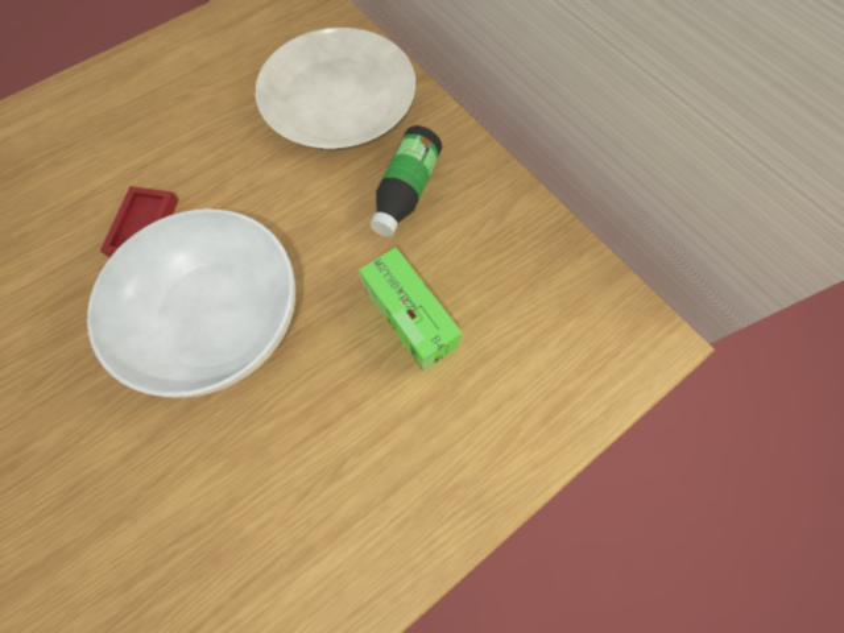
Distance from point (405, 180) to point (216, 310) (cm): 26.9
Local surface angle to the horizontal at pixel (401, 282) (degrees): 0
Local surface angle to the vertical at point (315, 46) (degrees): 59
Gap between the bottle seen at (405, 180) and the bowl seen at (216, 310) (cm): 10.4
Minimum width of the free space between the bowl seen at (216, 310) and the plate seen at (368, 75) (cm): 13.6
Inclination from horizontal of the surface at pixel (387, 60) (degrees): 30
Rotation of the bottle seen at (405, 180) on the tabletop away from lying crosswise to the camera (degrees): 69
